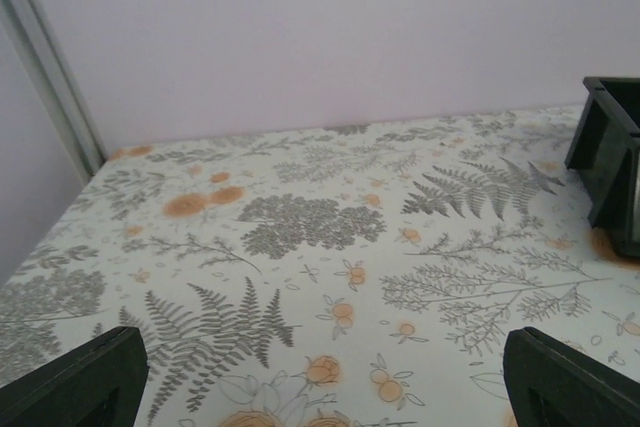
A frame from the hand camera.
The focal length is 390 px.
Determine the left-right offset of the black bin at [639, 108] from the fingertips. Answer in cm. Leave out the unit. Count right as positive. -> 28.2
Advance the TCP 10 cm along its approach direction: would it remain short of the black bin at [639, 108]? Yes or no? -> Yes
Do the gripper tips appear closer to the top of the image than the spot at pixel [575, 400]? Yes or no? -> Yes
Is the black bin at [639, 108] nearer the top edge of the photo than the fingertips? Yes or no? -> Yes
